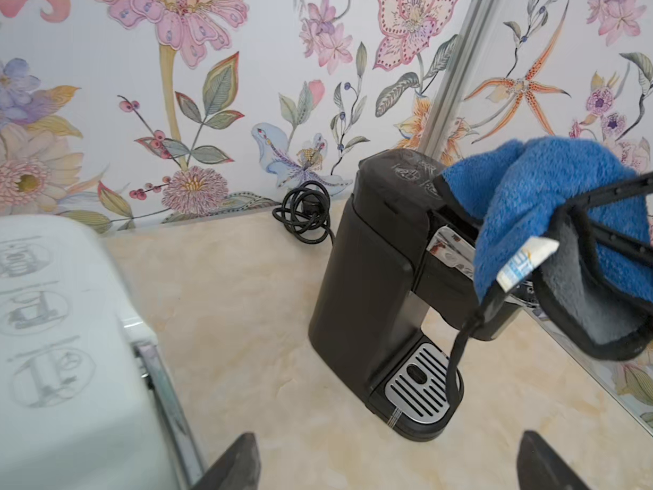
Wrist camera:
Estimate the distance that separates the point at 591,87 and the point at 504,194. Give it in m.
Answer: 0.472
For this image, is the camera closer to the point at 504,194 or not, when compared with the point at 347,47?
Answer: yes
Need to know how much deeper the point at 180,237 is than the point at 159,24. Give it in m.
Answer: 0.111
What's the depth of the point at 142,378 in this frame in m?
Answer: 0.149
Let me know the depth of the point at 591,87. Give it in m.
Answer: 0.492
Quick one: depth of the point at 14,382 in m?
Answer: 0.137
